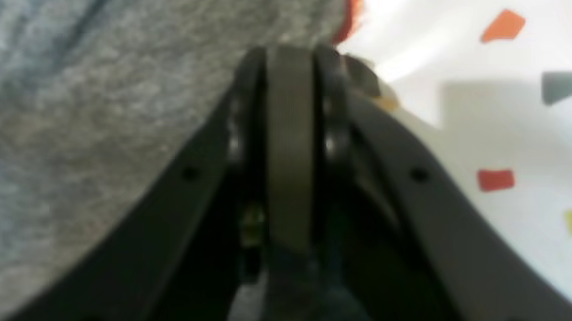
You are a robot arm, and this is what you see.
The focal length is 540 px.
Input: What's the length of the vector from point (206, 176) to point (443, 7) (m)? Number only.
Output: 0.066
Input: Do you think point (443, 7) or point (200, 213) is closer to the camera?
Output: point (200, 213)
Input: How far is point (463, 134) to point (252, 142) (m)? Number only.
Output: 0.051
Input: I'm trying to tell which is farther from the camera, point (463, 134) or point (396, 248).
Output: point (463, 134)
